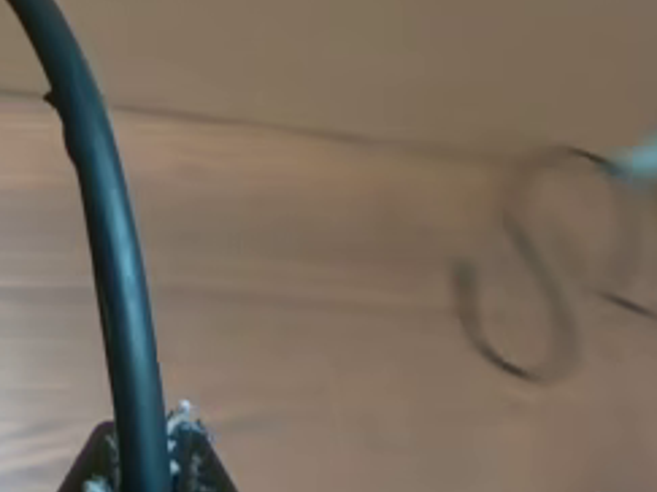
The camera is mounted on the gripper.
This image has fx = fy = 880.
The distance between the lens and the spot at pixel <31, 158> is 639 millimetres.
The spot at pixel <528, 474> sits 805 millimetres from the camera.
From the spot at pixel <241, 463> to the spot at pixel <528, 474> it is 281 millimetres.
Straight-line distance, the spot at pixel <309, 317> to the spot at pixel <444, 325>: 147 millimetres.
